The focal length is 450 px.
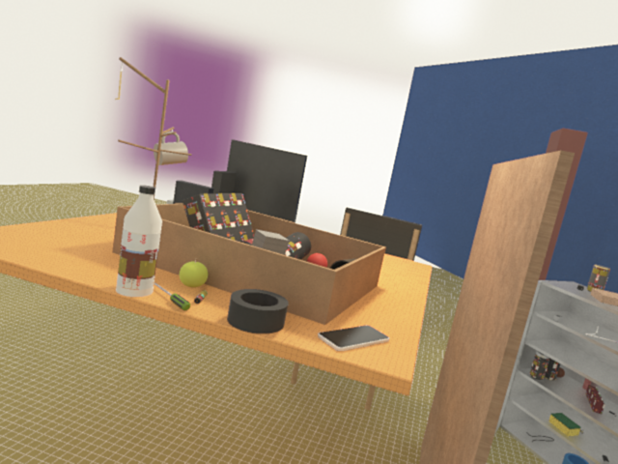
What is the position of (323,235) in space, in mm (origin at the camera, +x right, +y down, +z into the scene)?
(46, 11, 1360)

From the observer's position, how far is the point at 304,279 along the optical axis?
3.151ft

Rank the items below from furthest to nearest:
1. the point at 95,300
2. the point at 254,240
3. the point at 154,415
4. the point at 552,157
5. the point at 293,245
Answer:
the point at 154,415 > the point at 293,245 > the point at 254,240 > the point at 95,300 > the point at 552,157

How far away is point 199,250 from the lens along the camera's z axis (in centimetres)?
106.9

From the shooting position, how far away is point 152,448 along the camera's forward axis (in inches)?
63.49

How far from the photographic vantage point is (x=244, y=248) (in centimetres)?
101.6

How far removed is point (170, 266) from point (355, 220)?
1.40 meters

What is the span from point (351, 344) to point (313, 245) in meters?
0.56

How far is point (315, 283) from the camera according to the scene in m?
0.95

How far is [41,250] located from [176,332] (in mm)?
1502

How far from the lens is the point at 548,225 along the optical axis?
0.66m

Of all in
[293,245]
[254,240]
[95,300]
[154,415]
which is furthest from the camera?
[154,415]

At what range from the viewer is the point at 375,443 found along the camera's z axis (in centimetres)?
181.9

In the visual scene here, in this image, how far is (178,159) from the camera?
151.4 cm

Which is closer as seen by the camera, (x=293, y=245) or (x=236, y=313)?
(x=236, y=313)

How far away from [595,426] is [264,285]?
1.82 meters

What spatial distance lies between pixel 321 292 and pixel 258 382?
135.4 cm

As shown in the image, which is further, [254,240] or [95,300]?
[254,240]

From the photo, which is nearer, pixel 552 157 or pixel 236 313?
pixel 552 157

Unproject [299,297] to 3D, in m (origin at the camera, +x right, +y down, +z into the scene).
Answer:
(-0.019, 0.141, 0.969)

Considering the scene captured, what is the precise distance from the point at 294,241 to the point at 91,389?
1225mm

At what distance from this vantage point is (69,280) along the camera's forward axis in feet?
3.14

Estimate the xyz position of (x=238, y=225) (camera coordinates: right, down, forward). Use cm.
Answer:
(-20.7, -1.8, 133.5)
